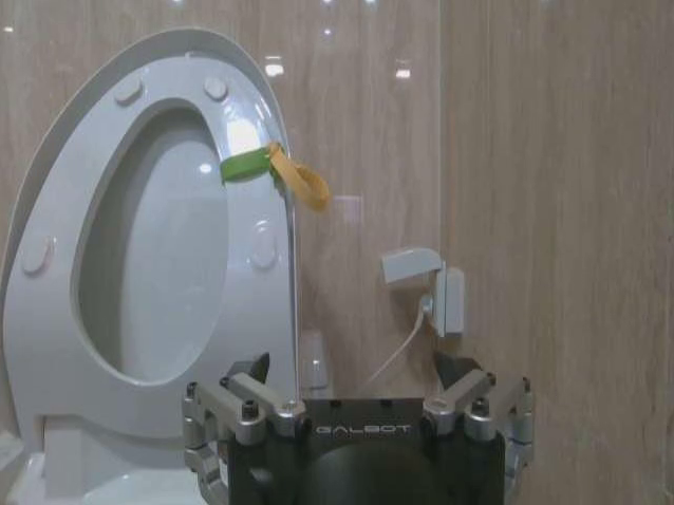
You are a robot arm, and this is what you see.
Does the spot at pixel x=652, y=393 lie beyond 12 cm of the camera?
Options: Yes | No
Yes

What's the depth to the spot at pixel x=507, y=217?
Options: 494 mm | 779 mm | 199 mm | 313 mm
494 mm

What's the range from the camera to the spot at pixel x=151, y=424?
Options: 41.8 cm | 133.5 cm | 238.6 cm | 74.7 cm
41.8 cm

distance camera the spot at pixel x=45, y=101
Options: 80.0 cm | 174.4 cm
80.0 cm

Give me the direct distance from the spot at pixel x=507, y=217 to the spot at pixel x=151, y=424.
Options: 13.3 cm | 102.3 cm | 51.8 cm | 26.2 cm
51.8 cm

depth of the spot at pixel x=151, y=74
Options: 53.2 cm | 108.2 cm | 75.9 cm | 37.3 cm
53.2 cm

